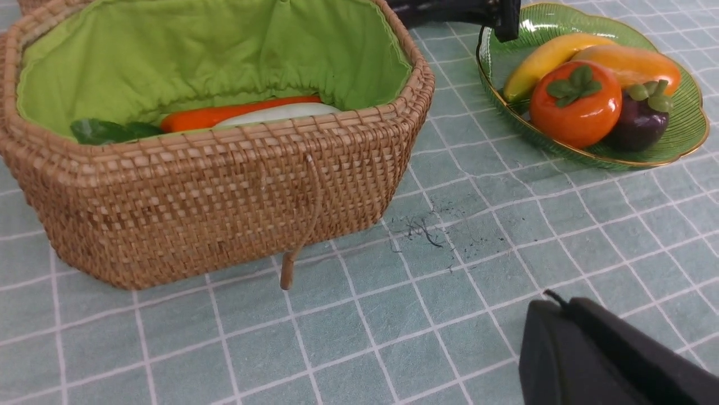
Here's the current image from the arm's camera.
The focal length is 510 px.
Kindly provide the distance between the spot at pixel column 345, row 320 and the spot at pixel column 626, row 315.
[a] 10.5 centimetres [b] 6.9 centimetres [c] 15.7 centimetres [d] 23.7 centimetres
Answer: d
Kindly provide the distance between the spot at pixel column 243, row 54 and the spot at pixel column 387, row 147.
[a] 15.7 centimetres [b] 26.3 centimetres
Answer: a
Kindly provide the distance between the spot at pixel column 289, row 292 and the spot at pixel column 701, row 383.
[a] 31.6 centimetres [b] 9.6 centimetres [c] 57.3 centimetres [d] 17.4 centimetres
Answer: a
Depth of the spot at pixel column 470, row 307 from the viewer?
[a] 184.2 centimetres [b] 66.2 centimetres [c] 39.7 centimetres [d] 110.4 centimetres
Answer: c
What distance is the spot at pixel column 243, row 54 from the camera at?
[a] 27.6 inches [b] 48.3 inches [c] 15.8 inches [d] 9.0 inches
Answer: c
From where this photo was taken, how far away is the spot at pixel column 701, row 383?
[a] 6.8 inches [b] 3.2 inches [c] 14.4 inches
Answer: b
